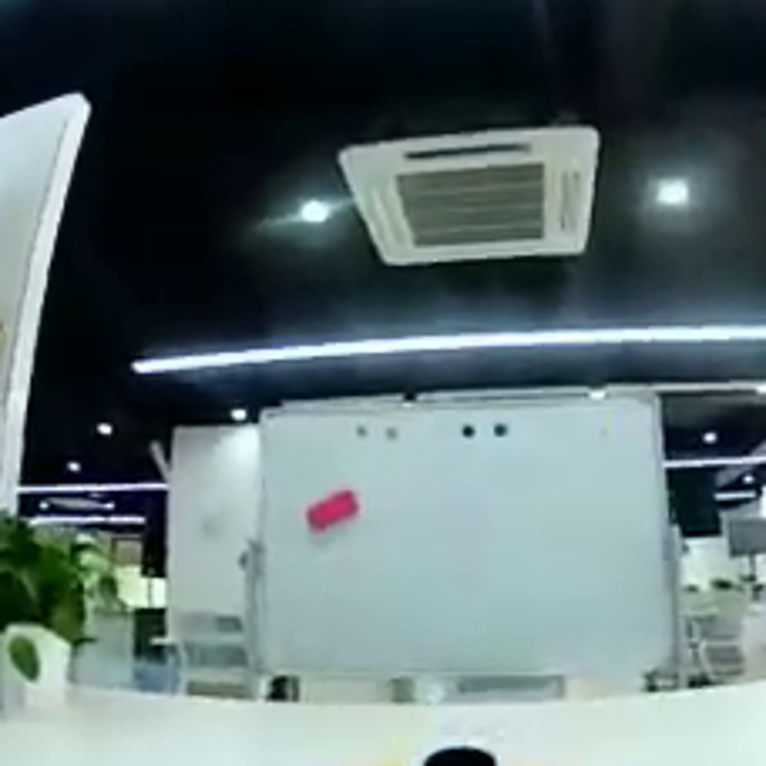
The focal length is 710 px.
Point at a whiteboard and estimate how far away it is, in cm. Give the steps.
Pixel: (505, 545)
Opposite edges: (260, 535), (673, 535)
Span in pixels = 673 − 260 = 413 px
Actual span ≈ 89.4 cm
Distance from the camera = focal length × actual span / span in pixels = 710 × 89.4 / 413 = 153.7 cm
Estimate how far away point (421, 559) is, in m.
1.47
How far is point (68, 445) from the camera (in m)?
5.50
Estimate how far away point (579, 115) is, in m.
2.84
